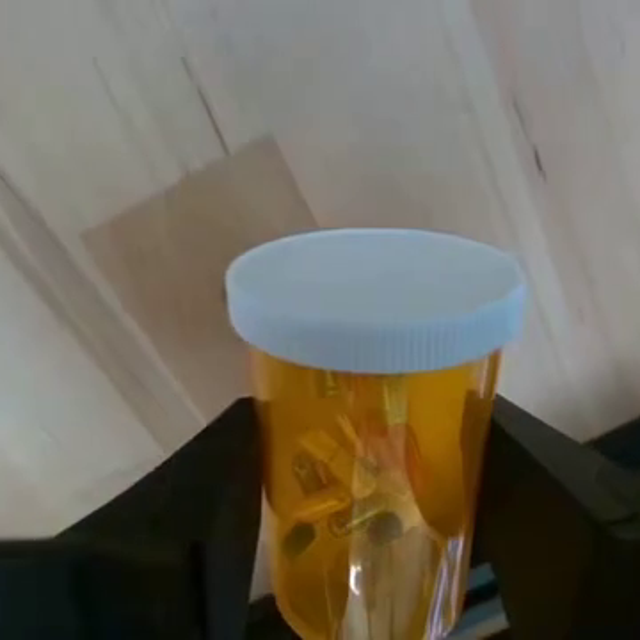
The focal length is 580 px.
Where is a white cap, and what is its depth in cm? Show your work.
Position in the image: (360, 301)
Endpoints: (228, 301), (523, 301)
Size in pixels = 523 − 228 = 295 px
True size ≈ 4.2 cm
Distance from the camera = focal length × true size ÷ size in pixels = 580 × 4.2 ÷ 295 = 8.3 cm
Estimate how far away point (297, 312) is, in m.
0.077
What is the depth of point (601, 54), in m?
0.114
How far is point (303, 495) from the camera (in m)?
0.086
